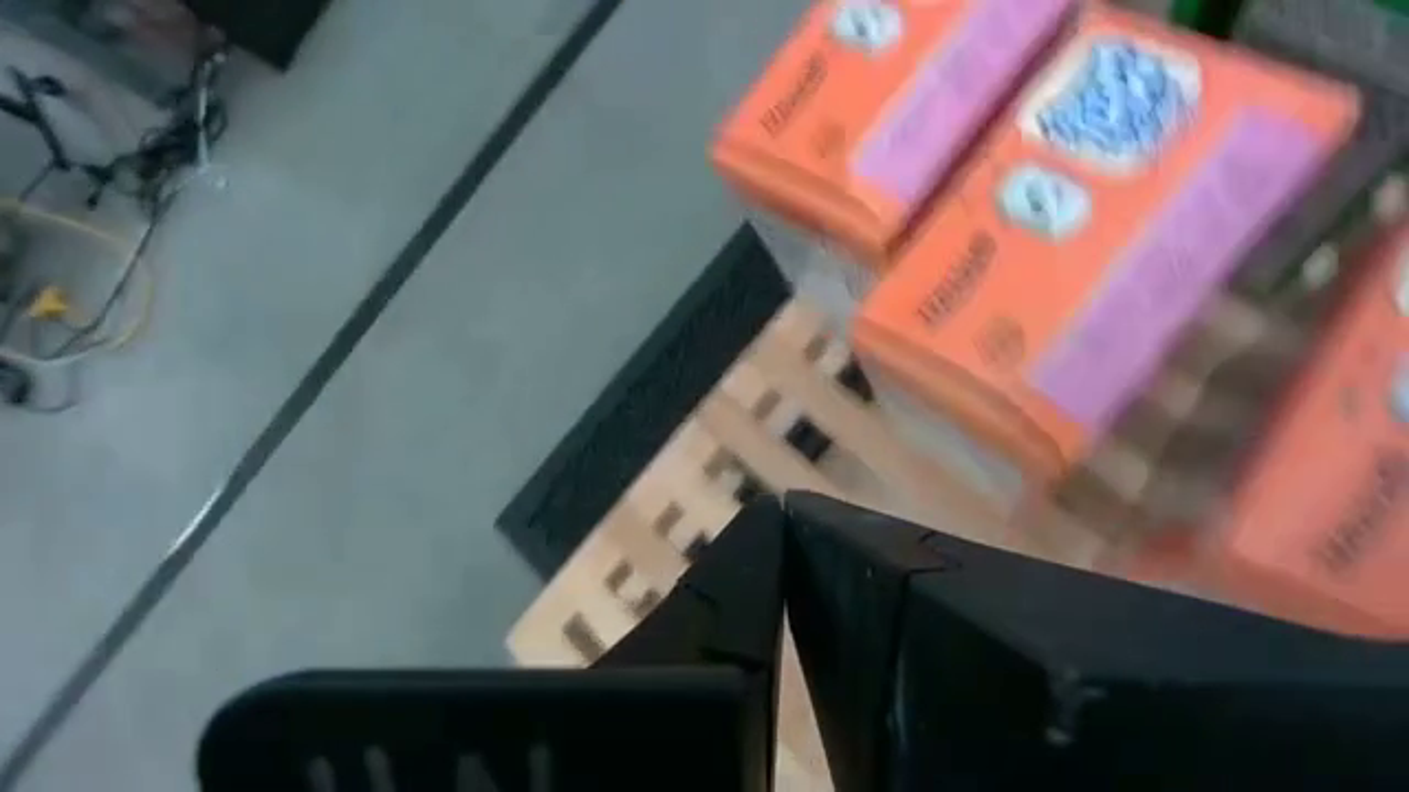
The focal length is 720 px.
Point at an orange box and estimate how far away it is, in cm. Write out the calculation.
Position in the image: (1167, 135)
Endpoints: (982, 143), (1197, 315)
Apparent span = √((1197 - 982)² + (315 - 143)²) = 275 px
Physical span ≈ 4.3 cm
Distance from the camera = focal length × physical span / apparent span = 720 × 4.3 / 275 = 11.3 cm
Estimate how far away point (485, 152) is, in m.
1.74
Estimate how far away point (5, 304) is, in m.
2.33
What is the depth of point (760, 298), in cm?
75.4
